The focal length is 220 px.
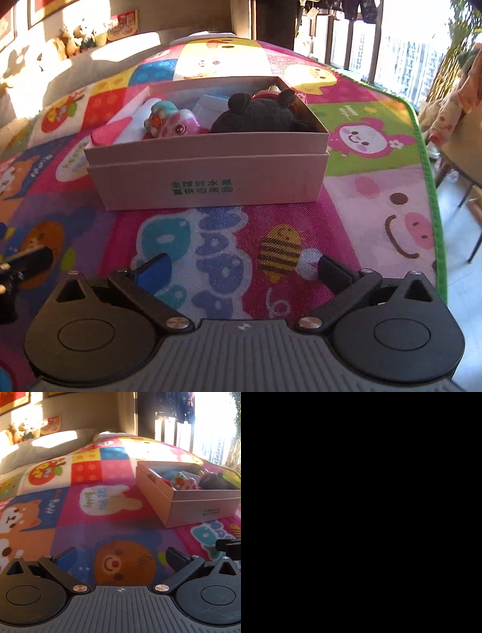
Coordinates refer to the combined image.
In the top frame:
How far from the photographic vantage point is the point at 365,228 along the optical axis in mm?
171

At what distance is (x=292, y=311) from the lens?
12.6 cm

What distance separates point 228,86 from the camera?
0.939 ft

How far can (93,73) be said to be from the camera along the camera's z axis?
3.396 feet

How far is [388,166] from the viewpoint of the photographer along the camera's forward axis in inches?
8.78

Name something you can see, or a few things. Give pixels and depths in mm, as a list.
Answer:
- mat [347, 211]: 186 mm
- box [208, 172]: 162 mm

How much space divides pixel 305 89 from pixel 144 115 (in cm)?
30.8

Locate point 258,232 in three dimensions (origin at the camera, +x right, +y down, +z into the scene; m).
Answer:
(0.011, 0.023, 0.172)

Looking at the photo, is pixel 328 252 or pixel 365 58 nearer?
pixel 328 252

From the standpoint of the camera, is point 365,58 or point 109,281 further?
point 365,58

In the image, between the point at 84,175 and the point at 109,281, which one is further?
the point at 84,175

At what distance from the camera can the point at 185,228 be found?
174 mm

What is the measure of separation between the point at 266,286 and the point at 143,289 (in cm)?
8.8

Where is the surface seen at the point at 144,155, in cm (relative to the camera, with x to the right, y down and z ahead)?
(-7.1, -3.4, 14.8)

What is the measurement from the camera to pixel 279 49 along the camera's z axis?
0.470m

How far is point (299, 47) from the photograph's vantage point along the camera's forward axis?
119.0cm

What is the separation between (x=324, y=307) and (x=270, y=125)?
0.145 metres

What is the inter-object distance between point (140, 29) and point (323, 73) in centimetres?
139.6
